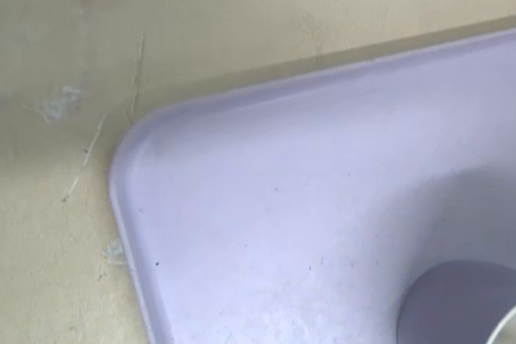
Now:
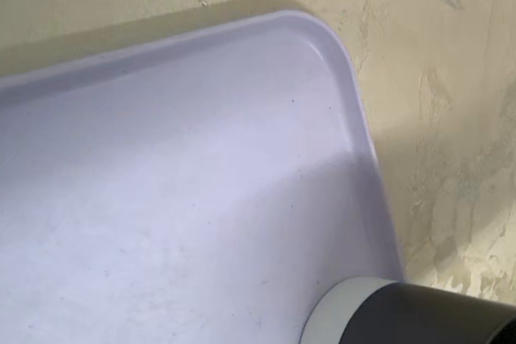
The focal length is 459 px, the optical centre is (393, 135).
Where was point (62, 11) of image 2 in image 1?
[445, 16]
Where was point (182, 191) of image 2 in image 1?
[493, 130]
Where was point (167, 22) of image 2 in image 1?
[492, 25]
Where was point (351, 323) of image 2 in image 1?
out of view
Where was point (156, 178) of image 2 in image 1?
[480, 119]
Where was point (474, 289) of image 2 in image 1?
out of view
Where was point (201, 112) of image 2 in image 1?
[506, 82]
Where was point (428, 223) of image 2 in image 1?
out of view
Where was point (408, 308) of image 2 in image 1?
out of view
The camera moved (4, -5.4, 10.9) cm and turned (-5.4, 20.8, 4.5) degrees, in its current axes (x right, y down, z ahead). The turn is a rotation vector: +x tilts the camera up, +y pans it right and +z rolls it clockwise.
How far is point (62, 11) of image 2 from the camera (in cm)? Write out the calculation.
Match in image 1: (445, 16)
Lens distortion: small, but non-square pixels can throw off triangulation
Depth ≈ 16.2 cm
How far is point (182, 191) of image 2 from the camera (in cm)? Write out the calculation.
Match in image 1: (493, 130)
Lens distortion: small
Without the rotation = (493, 130) rotated by (5.4, -20.8, -4.5) degrees = (322, 85)
Disparity in x = 322 − 182 = 140 px
Pixels from centre = 322 − 393 = -71 px
Depth = (focal length × move right − pixels from centre × move ahead) ÷ disparity = (459 × 4 − (-71) × 10.9) ÷ 140 = (1836 − (-773.9)) ÷ 140 = 2609.9 ÷ 140 = 18.6 cm
